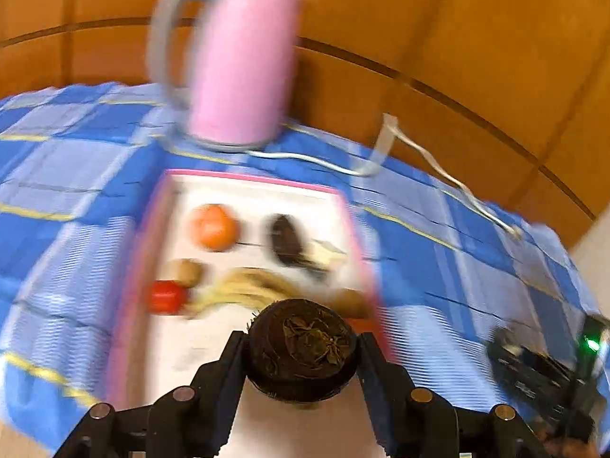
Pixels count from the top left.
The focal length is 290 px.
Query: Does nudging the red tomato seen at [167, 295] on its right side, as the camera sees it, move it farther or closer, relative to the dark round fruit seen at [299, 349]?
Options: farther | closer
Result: farther
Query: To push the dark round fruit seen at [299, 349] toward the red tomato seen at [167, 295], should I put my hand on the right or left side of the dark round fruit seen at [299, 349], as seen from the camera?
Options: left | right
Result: right
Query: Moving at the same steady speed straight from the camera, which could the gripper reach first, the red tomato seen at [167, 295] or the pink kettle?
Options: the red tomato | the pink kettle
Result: the red tomato
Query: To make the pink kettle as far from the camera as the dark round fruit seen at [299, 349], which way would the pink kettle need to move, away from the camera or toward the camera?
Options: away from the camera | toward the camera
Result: toward the camera
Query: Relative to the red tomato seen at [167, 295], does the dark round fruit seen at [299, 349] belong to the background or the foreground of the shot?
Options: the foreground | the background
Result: the foreground
